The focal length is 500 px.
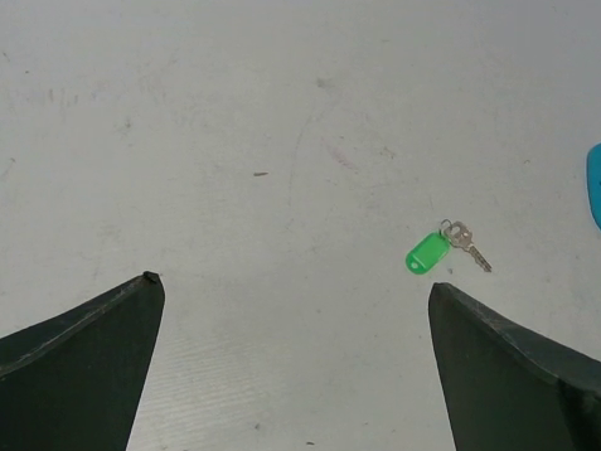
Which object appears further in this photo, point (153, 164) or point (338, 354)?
point (153, 164)

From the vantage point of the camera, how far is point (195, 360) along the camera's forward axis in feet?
1.170

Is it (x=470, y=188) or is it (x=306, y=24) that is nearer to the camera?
(x=470, y=188)

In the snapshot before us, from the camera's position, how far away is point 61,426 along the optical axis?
93mm

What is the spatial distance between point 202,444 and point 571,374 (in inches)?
11.92

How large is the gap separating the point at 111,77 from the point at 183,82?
0.065m

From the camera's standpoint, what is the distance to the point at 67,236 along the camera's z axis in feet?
1.260

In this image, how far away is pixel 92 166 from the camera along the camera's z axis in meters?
0.415

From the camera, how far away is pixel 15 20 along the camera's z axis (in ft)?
1.554

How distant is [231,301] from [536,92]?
414 millimetres

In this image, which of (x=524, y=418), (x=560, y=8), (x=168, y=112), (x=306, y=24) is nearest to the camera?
(x=524, y=418)

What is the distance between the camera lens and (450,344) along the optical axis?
4.94 inches

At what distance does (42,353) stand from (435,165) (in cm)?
43.4

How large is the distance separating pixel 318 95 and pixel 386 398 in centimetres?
29.1

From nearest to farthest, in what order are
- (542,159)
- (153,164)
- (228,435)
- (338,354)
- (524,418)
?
(524,418), (228,435), (338,354), (153,164), (542,159)

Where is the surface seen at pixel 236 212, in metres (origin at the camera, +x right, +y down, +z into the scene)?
(-0.054, -0.011, 0.417)

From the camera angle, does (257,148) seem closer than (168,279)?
No

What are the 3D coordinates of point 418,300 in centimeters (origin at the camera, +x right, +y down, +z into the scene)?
(9.8, 6.2, 40.7)

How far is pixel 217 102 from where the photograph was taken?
0.468 m

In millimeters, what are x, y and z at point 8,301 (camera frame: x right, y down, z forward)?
(-209, 55, 354)

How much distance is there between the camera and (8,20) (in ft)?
1.549

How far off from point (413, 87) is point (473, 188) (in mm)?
128

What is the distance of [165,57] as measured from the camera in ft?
1.584
